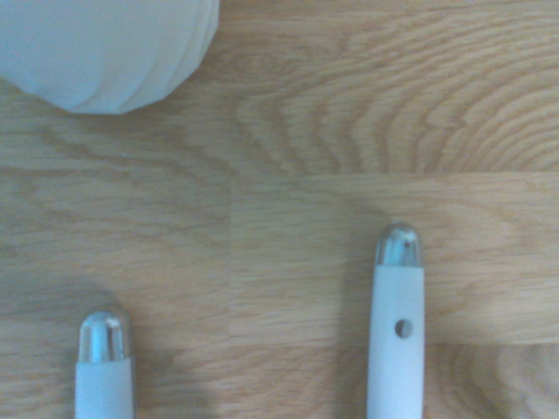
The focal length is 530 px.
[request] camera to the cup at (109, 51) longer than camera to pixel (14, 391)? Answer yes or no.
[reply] no
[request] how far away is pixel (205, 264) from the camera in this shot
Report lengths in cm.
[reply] 16
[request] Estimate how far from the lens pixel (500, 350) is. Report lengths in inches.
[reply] 6
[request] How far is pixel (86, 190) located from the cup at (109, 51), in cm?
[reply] 6
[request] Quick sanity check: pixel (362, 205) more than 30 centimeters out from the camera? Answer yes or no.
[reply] no
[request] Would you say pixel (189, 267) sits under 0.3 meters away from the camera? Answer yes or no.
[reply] yes
